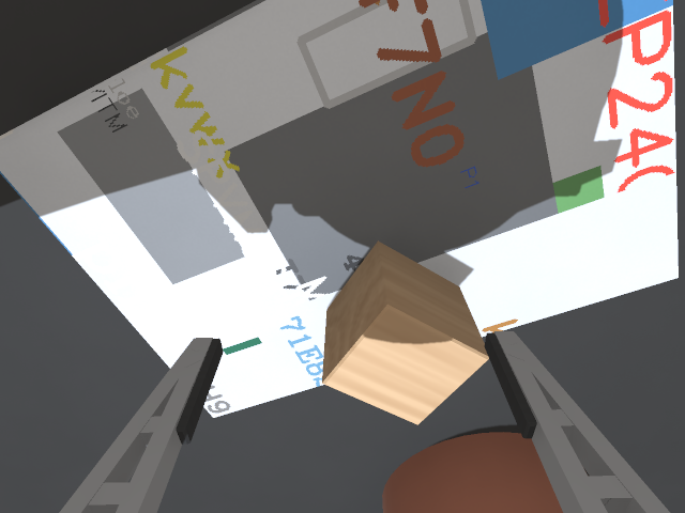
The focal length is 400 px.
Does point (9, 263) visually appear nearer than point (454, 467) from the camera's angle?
Yes

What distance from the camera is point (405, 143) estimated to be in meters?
0.109

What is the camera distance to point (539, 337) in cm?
17.4

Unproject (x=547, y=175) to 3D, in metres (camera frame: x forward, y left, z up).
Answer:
(0.114, -0.058, 0.023)

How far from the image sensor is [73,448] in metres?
0.214

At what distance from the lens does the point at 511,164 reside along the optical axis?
0.367 ft

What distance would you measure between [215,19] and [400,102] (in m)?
0.060

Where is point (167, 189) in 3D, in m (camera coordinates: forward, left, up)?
(0.116, 0.050, 0.019)

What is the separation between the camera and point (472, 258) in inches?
5.00

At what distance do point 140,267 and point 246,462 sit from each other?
5.55 inches

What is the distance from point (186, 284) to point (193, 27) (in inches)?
3.07

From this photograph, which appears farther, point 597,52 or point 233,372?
point 233,372

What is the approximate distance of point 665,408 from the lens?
7.72 inches

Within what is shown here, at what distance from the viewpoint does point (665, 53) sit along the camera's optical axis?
0.098 metres

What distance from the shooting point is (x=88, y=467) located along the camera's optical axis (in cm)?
22.2

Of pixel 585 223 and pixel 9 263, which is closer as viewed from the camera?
pixel 585 223

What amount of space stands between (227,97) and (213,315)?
72mm

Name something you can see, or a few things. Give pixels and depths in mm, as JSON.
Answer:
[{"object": "block", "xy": [399, 337], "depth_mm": 99}, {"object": "book", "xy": [356, 156], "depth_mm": 111}]
